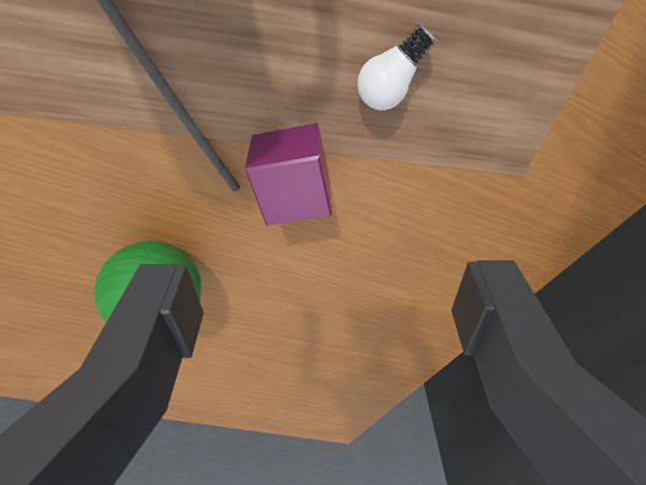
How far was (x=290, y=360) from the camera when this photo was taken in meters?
0.396

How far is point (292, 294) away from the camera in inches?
12.78

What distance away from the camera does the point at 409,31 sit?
19.1 cm

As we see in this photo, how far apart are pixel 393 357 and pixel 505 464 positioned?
26.5 cm

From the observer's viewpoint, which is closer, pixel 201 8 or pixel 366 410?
pixel 201 8

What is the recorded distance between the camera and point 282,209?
8.43 inches

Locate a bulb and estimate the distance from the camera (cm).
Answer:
(393, 70), 18.2 cm

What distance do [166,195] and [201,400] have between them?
29.2 cm

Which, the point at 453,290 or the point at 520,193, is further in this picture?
the point at 453,290

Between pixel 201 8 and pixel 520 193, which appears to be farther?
pixel 520 193

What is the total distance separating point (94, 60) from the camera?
196mm

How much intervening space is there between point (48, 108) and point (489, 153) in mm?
255

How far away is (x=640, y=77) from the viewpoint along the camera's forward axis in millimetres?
210

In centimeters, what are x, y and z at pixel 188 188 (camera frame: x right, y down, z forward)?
(-8.7, -3.5, 25.0)

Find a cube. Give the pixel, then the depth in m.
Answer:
(290,174), 0.199 m

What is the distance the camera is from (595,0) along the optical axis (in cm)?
18.4

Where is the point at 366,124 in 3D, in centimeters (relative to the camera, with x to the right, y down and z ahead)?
(2.5, -6.8, 22.3)

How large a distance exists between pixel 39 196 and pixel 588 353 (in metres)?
0.555

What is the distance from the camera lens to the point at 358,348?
0.385m
